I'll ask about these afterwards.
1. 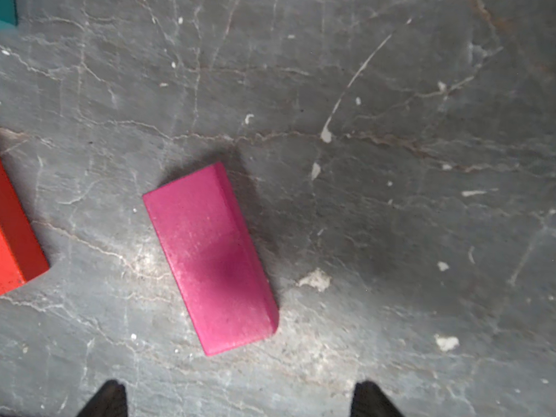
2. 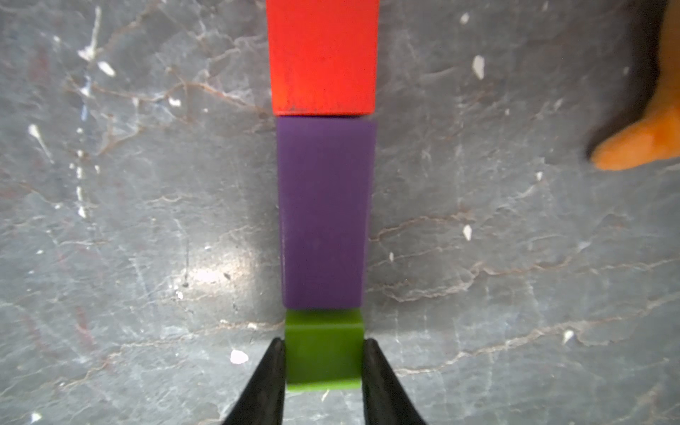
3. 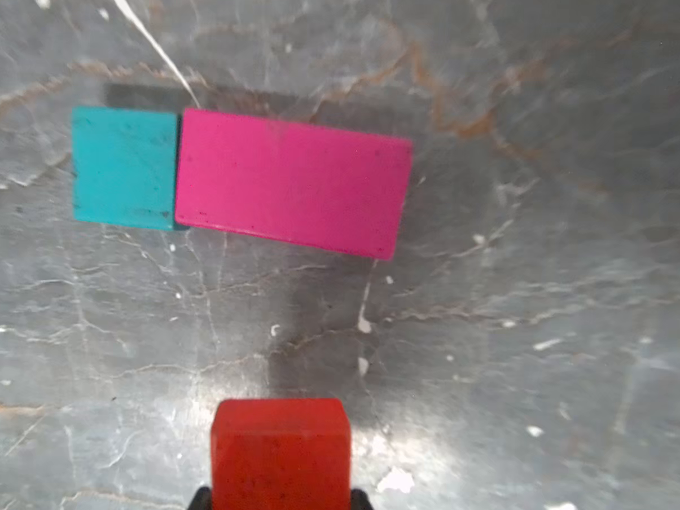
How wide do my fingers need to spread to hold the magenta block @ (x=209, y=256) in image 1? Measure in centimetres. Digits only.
3.0
